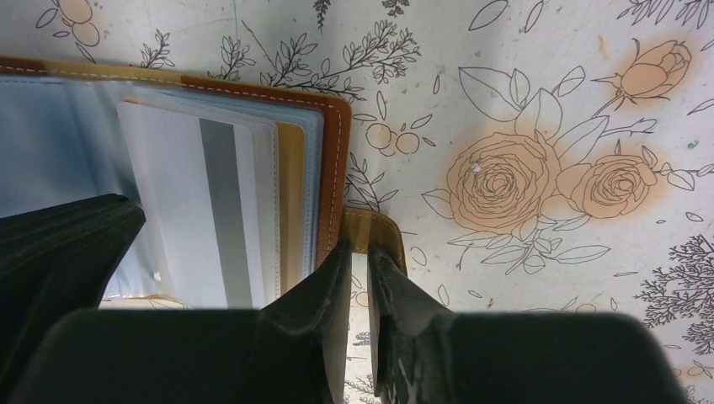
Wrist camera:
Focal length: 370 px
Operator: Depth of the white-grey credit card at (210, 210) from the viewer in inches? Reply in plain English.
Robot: Somewhere near 5.5 inches.
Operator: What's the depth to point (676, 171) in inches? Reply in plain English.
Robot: Depth: 5.0 inches.
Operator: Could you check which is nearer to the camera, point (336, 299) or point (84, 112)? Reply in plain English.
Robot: Closer: point (336, 299)
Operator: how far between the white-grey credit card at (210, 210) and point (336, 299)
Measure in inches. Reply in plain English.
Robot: Best guess: 2.8 inches.
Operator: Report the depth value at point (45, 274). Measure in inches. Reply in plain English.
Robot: 4.2 inches or so.
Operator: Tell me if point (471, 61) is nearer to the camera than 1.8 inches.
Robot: No.
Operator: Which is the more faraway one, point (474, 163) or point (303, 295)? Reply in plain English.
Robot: point (474, 163)
